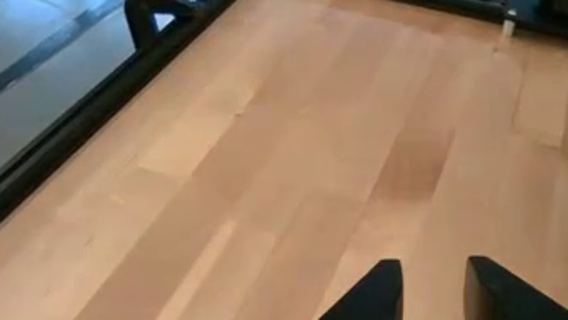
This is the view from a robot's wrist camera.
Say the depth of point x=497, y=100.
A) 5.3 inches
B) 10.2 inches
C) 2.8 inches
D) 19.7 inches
D
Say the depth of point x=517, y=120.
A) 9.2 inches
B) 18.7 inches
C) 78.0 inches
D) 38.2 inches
B
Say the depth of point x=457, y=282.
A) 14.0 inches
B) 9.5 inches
A
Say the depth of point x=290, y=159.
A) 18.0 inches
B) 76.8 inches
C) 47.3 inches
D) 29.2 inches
A
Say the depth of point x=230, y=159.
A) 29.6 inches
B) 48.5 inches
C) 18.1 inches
C
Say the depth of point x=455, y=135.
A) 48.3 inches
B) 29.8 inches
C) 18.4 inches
C
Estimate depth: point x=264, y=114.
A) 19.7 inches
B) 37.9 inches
A
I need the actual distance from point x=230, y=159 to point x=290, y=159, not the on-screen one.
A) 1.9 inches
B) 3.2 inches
A
